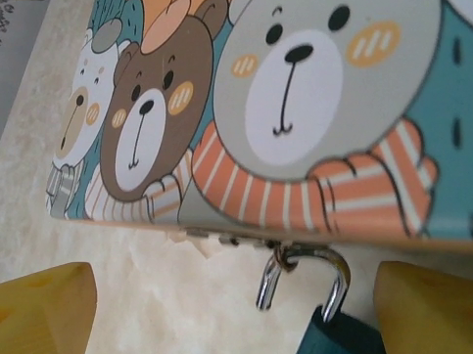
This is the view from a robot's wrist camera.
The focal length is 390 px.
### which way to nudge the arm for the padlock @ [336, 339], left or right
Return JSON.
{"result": "right"}

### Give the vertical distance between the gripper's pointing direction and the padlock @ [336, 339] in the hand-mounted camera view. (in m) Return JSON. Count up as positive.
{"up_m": -0.017}

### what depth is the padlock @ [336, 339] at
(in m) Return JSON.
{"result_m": 0.098}

